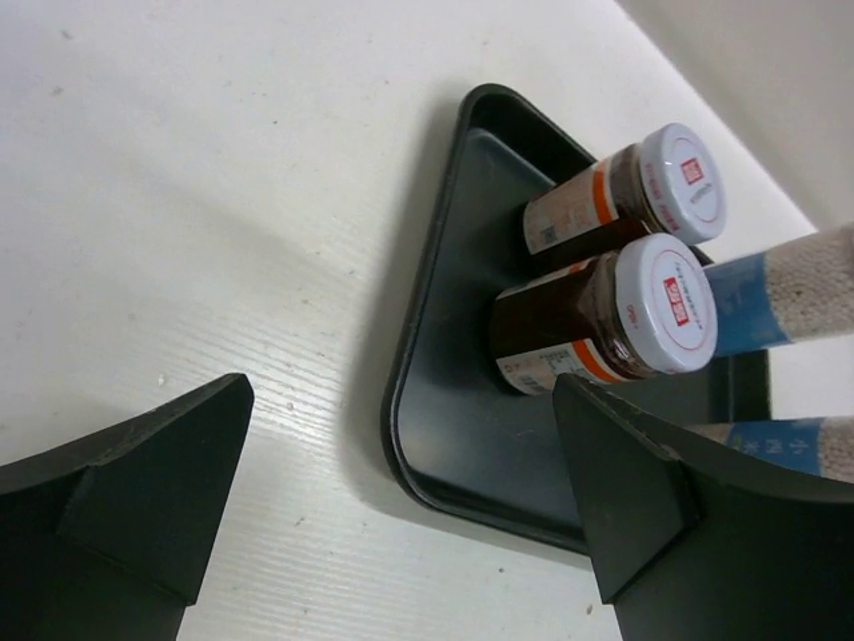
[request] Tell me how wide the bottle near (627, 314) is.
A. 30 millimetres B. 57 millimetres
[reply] B
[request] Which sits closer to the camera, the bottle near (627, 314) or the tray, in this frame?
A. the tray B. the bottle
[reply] B
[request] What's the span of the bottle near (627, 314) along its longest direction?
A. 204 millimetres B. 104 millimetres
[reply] B
